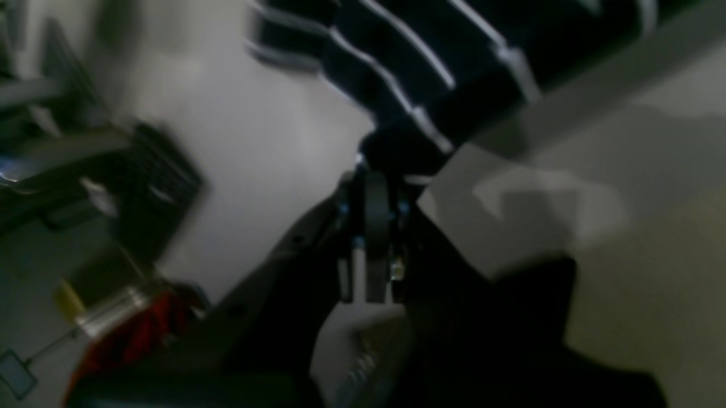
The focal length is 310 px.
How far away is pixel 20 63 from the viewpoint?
505mm

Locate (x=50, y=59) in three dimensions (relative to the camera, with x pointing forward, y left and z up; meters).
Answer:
(0.471, 0.499, 0.231)

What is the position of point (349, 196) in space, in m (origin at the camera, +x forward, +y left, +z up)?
(0.098, 0.006, 0.003)

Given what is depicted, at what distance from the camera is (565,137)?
181mm

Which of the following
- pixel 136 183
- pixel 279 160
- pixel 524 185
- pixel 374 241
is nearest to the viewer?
pixel 374 241

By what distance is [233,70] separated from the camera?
11.66 inches

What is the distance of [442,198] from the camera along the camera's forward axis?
24.3 cm

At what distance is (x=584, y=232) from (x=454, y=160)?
0.312ft

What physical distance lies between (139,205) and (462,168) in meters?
0.513

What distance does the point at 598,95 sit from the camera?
0.540 feet

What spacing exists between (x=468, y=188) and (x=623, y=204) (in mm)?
91

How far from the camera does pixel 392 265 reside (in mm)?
95

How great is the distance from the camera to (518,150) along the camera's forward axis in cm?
19.8

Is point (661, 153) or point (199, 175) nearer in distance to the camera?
point (661, 153)

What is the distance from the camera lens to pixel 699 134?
0.149 meters

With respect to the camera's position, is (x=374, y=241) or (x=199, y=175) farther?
(x=199, y=175)

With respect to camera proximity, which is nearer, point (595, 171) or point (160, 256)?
point (595, 171)

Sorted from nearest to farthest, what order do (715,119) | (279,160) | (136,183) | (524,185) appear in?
(715,119)
(524,185)
(279,160)
(136,183)

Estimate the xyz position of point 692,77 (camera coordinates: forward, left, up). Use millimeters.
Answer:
(143, -153, 62)

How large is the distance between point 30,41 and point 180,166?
37.2cm

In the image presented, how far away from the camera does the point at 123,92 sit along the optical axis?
41.8 cm

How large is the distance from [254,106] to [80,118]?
38.8cm

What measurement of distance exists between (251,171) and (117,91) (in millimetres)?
259
